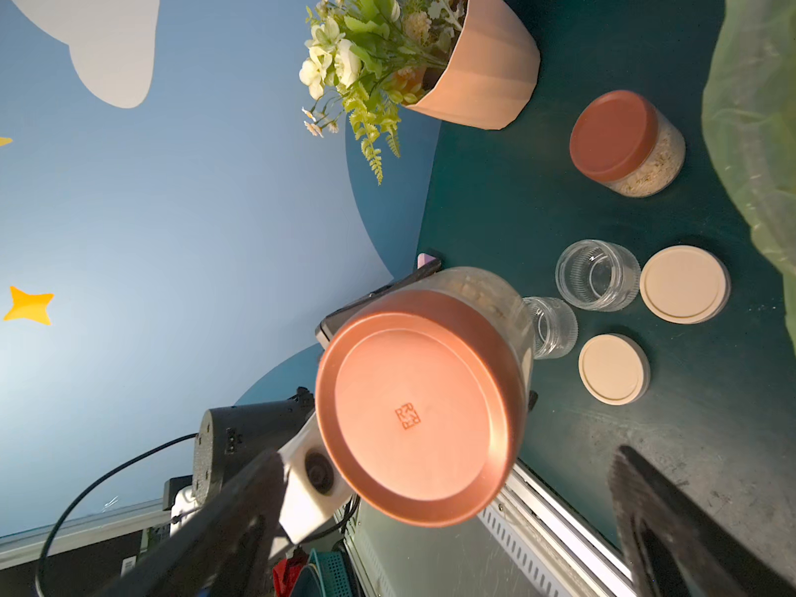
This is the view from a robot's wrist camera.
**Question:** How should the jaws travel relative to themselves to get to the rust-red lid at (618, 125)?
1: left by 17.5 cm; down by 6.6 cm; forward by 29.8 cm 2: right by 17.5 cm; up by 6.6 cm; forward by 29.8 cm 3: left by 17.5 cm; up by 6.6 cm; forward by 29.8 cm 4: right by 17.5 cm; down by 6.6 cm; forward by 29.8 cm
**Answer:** 2: right by 17.5 cm; up by 6.6 cm; forward by 29.8 cm

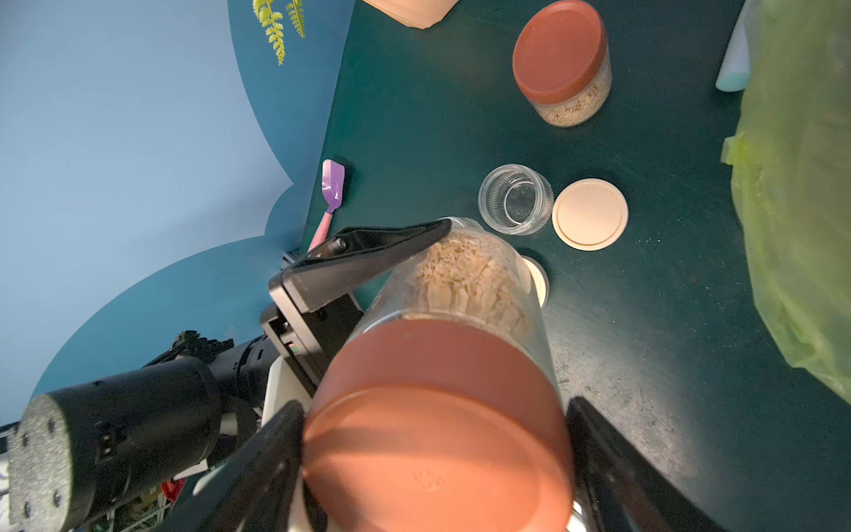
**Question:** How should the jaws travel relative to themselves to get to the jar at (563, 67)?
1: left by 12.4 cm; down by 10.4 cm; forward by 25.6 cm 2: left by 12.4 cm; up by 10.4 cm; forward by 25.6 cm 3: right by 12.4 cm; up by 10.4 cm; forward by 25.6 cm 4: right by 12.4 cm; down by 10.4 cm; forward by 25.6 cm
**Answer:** 3: right by 12.4 cm; up by 10.4 cm; forward by 25.6 cm

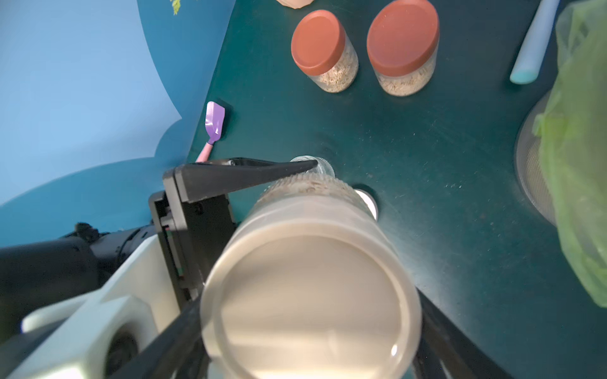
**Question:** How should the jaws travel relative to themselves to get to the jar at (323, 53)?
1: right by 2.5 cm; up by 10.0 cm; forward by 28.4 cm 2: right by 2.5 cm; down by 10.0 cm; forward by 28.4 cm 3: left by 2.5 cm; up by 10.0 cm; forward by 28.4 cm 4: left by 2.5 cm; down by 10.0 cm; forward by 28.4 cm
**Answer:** 1: right by 2.5 cm; up by 10.0 cm; forward by 28.4 cm

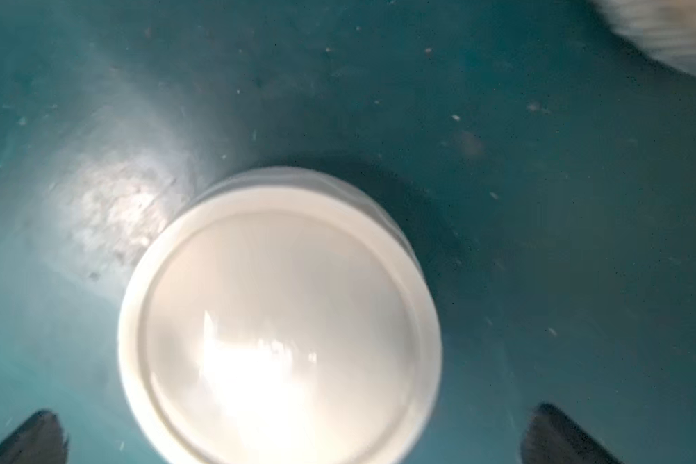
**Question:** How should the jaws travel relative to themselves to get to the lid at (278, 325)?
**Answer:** left by 0.2 cm; up by 0.7 cm; forward by 2.3 cm

